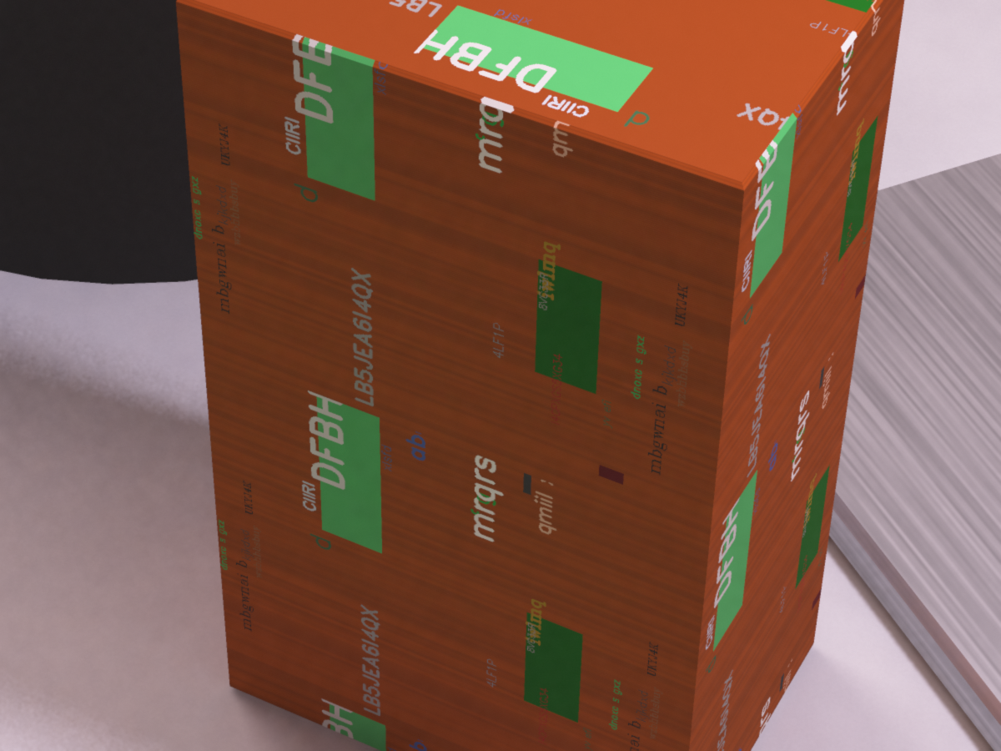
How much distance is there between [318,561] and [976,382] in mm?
171

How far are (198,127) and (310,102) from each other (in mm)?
26

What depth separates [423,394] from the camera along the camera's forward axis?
47.1cm

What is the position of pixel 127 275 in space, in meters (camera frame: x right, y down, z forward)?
(-0.088, -0.023, 0.644)

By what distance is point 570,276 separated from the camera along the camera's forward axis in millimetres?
436

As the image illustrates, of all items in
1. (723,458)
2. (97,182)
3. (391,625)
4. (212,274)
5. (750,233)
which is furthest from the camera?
(97,182)

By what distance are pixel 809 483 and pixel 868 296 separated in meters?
0.125

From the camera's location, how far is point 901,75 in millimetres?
710

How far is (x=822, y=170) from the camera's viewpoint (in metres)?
0.444

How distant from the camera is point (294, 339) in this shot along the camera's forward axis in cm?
47.8

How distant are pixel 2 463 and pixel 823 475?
0.188m

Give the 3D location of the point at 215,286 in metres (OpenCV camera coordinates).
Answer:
(-0.050, -0.016, 0.479)

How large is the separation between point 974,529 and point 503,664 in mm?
122

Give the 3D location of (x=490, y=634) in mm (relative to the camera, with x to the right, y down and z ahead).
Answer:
(-2, 48, 503)

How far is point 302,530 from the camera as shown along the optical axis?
20.11 inches

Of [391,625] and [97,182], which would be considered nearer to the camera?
[391,625]

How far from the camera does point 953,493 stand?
0.582 metres

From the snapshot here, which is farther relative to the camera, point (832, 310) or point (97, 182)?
point (97, 182)

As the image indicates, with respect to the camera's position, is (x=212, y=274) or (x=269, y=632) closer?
(x=212, y=274)

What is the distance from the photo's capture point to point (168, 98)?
1.994 ft

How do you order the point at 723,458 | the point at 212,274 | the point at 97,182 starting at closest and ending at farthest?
1. the point at 723,458
2. the point at 212,274
3. the point at 97,182

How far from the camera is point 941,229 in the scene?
646 millimetres

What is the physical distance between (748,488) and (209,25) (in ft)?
0.397
